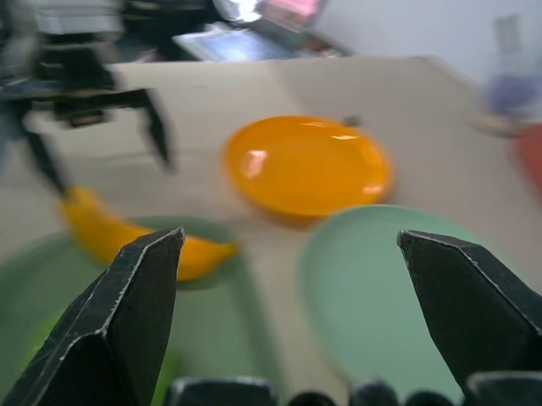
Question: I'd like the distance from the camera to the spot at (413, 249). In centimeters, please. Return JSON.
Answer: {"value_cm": 9.3}

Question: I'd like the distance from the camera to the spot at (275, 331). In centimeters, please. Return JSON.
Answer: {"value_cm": 24.8}

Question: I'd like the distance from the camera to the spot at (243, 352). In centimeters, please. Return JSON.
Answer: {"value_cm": 23.2}

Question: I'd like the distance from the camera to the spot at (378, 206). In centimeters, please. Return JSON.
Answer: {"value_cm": 34.1}

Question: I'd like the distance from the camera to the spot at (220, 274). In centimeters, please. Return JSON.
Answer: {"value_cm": 28.0}

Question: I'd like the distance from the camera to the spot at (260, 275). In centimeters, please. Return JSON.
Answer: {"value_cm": 28.5}

